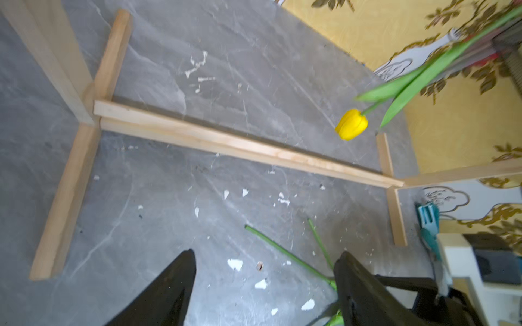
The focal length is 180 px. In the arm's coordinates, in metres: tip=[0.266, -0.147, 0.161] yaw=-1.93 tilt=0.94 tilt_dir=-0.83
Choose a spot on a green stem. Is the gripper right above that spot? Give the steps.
Green stem: pixel (316, 235)
Spot straight below the gripper: (194, 241)
Error right in the image: about 0.204 m
Error up in the image: about 0.001 m
Image right, in the arm's axes = (cos(yaw), sin(yaw)) = (cos(-1.93), sin(-1.93)) = (-0.352, -0.936)
Image up, in the arm's axes = (-sin(yaw), cos(yaw)) = (0.936, -0.352)
Move = error right * image right + error up * image up = 0.204 * (-0.352, -0.936) + 0.001 * (0.936, -0.352) = (-0.071, -0.191) m
Target = tip + move = (0.266, -0.147) + (-0.071, -0.191) = (0.195, -0.338) m
Length of the move = sqrt((-0.071)^2 + (-0.191)^2) = 0.204 m
Lined up (within 0.02 m)? 0.204 >= 0.02, so no
